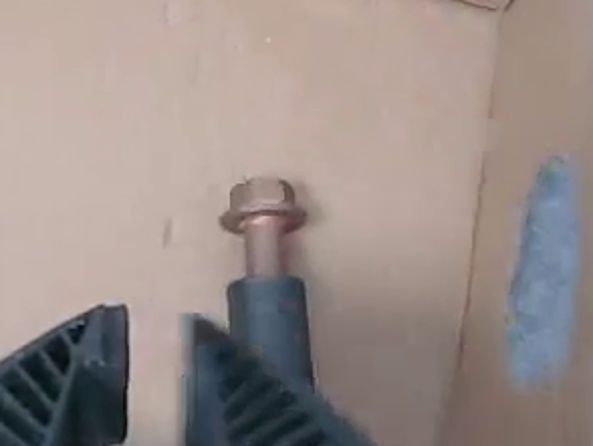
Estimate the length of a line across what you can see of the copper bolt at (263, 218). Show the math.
Real span ≈ 2.2 cm
Edge pixels: (244, 180), (286, 263)
Span in pixels = √((286 − 244)² + (263 − 180)²) = 93 px
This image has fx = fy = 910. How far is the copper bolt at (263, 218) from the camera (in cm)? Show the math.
Distance from the camera = focal length × real span ÷ span in pixels = 910 × 2.2 ÷ 93 = 21.5 cm
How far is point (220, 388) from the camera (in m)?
0.117
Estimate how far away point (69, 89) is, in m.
0.236
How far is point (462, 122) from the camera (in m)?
0.241
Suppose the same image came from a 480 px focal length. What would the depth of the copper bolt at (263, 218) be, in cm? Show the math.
Distance from the camera = focal length × real span ÷ span in pixels = 480 × 2.2 ÷ 93 = 11.4 cm
